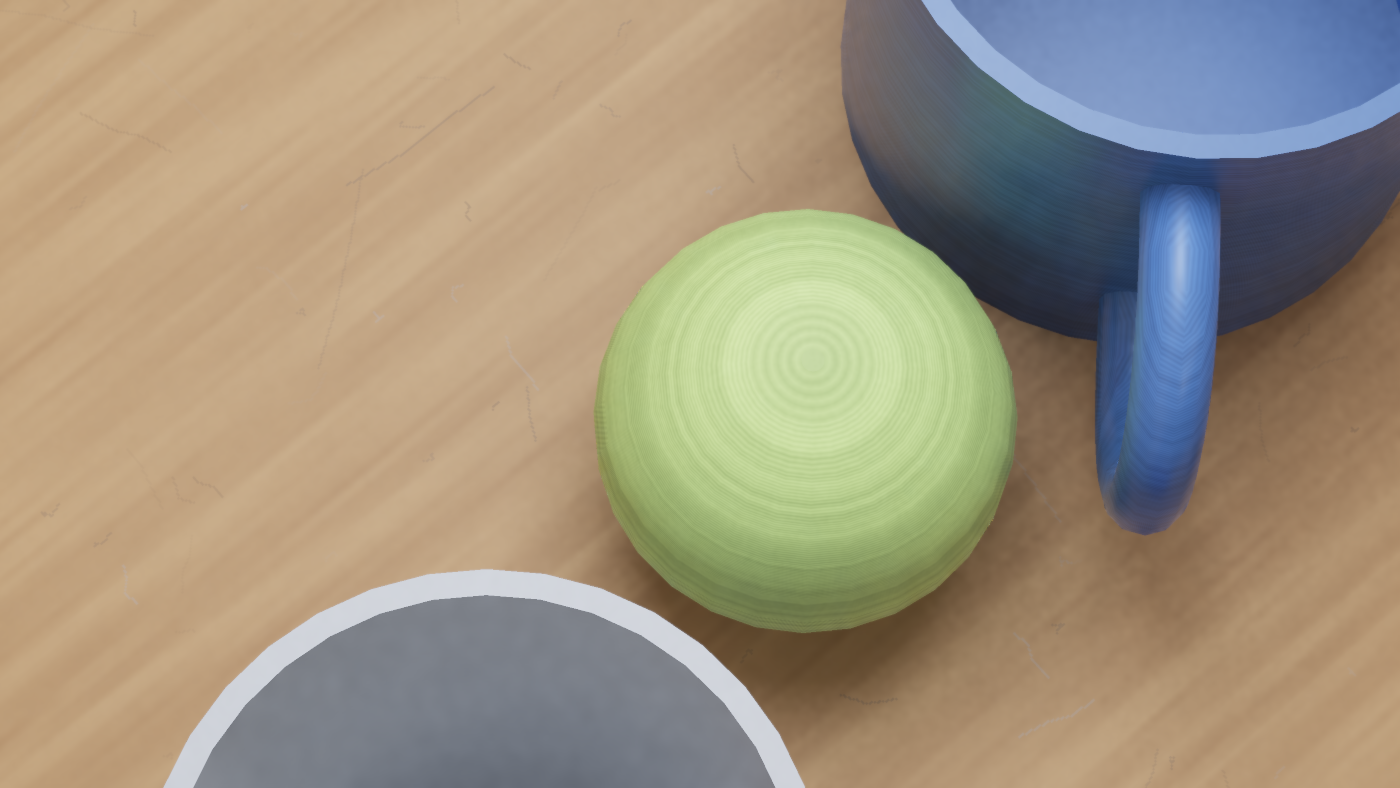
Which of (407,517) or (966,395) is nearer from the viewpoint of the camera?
(966,395)

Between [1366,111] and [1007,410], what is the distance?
6.1 cm

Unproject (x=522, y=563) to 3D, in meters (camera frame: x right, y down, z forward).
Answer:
(-0.024, 0.023, 0.489)

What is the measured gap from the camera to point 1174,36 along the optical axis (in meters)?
0.507

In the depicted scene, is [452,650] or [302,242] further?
[302,242]

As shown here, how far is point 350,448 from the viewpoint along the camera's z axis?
1.619 feet

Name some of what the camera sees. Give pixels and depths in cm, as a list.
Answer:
- mug (1114, 185): 44.0 cm

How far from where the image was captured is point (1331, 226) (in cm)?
46.7

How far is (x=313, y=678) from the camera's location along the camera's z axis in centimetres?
41.3

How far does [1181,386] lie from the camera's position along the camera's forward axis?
43.1 centimetres

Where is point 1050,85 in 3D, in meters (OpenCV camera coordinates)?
(0.049, -0.043, 0.505)

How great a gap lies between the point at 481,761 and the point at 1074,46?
0.438 ft

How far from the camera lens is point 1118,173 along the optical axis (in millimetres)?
436

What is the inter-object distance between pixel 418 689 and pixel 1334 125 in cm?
12.8

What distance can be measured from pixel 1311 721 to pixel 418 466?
4.94 inches

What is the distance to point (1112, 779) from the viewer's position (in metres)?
0.482

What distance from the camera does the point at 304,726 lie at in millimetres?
422
